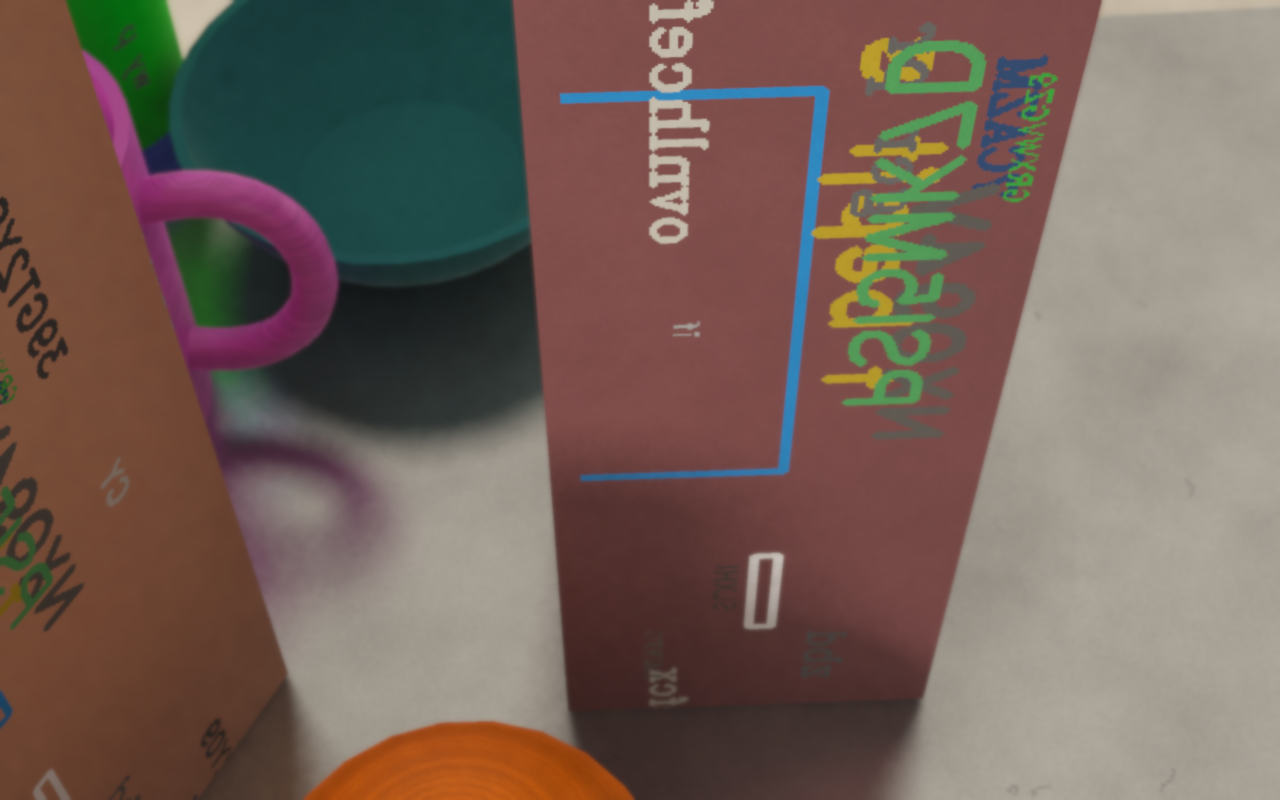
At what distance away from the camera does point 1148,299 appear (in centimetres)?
46.7

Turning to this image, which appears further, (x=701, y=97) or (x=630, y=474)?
(x=630, y=474)

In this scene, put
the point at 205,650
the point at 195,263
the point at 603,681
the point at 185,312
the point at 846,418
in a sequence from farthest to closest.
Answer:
the point at 195,263
the point at 185,312
the point at 603,681
the point at 205,650
the point at 846,418

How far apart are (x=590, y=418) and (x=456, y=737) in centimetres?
6.3

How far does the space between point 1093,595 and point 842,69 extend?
0.20 metres

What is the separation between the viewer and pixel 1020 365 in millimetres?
455

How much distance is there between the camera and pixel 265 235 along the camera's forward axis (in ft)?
1.29

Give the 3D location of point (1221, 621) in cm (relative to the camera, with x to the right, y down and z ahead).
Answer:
(12.9, 4.9, 41.2)

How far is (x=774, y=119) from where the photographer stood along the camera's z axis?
0.26 meters

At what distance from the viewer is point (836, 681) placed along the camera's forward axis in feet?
1.29

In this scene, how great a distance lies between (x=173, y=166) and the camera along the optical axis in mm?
491

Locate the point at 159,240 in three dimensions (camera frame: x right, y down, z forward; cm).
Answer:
(-10.4, -3.5, 40.1)

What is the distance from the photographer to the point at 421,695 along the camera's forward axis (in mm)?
402

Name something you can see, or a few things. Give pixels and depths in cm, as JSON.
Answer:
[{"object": "bowl", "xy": [368, 127], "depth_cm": 49.8}]

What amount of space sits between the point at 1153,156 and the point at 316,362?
22.8 centimetres

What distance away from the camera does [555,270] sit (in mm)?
281

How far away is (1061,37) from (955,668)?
0.19m

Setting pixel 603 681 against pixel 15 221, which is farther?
pixel 603 681
